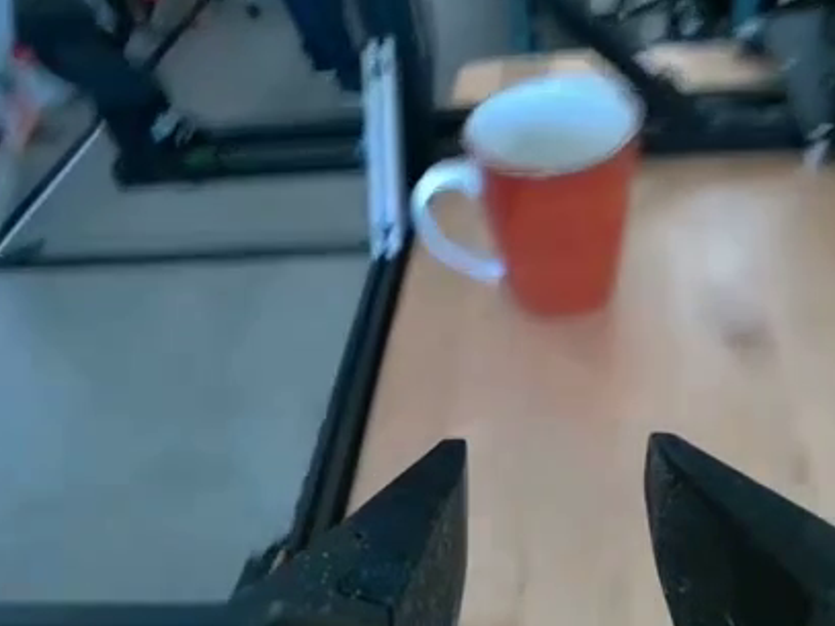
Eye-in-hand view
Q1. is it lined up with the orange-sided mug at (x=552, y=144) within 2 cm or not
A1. No.

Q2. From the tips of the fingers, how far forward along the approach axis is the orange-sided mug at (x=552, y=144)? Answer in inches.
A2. 10.6 in.

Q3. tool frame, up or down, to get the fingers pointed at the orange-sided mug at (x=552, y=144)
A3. Up.

